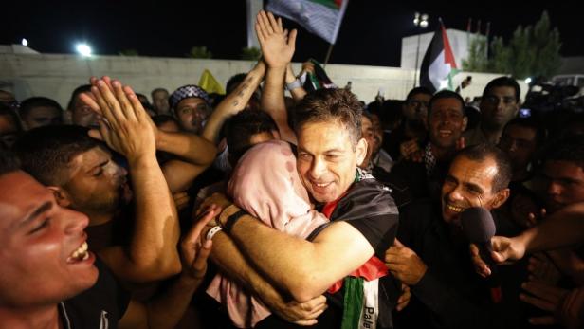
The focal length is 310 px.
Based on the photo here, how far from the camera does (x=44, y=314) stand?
1.39 meters

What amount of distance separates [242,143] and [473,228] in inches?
71.0

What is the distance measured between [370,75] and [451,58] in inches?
710

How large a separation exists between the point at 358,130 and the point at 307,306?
1.11 meters

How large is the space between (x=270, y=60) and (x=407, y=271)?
2441 millimetres

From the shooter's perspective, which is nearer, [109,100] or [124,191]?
[109,100]

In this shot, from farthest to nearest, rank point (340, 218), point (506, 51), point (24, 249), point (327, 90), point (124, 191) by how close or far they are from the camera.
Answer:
point (506, 51)
point (124, 191)
point (327, 90)
point (340, 218)
point (24, 249)

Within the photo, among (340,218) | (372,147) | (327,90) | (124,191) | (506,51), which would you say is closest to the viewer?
(340,218)

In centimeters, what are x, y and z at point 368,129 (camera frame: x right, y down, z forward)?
(88, -40, 351)

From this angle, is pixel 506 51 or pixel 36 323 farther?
pixel 506 51

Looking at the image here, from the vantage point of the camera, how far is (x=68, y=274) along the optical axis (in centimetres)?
133

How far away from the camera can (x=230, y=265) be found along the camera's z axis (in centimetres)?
179

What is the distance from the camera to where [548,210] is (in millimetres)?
2426

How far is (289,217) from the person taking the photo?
164 cm

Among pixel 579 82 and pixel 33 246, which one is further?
pixel 579 82

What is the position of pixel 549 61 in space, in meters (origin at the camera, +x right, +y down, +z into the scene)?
(41.98, -16.85, 49.84)

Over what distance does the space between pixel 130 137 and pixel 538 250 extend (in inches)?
102

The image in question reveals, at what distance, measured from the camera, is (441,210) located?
8.61 feet

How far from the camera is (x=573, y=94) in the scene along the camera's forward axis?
33.9ft

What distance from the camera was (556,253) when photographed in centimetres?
197

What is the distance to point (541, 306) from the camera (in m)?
1.88

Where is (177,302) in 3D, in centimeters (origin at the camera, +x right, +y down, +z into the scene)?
(-78, 95, 209)

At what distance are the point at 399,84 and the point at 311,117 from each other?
28177 millimetres
